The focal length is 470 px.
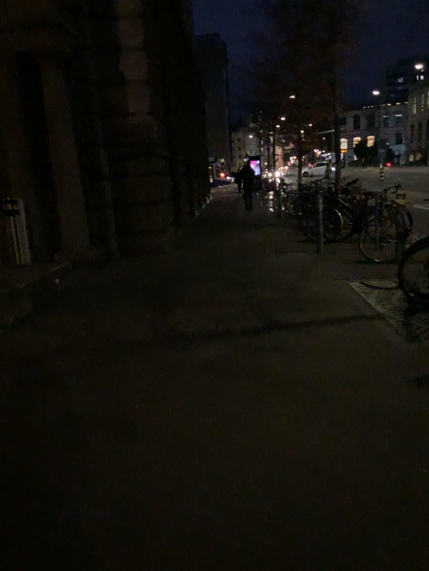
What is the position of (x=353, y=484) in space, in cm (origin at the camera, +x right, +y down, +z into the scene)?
(64, 95, 219)

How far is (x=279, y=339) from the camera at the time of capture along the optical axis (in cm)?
408

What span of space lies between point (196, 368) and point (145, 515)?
1.58m

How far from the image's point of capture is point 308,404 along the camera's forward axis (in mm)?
2936

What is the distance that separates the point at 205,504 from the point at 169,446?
499 millimetres

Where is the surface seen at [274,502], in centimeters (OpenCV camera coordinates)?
(27, 98, 209)

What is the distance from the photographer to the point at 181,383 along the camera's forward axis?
10.8 feet

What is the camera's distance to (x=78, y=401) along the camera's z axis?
122 inches

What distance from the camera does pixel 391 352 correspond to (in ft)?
12.1

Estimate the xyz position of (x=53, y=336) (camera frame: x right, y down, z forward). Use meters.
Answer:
(-1.49, 0.54, 4.41)

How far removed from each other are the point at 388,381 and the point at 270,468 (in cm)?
128

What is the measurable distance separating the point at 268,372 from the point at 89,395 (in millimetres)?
1258

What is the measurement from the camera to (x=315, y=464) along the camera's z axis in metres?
2.34

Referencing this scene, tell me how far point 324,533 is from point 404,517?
1.17 ft

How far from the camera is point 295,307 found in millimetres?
4898

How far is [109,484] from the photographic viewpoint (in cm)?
226

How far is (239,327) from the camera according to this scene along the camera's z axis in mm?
4398
